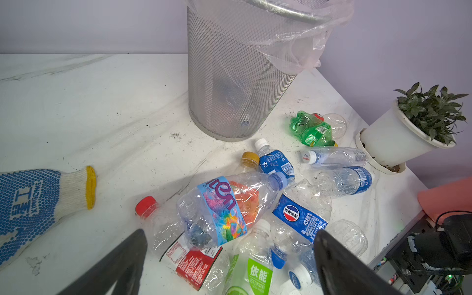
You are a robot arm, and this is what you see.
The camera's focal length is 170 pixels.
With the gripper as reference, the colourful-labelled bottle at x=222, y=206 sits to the left.
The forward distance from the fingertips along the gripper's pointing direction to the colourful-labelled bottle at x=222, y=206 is 5 in.
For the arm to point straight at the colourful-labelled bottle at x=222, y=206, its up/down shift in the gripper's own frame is 4 in down.
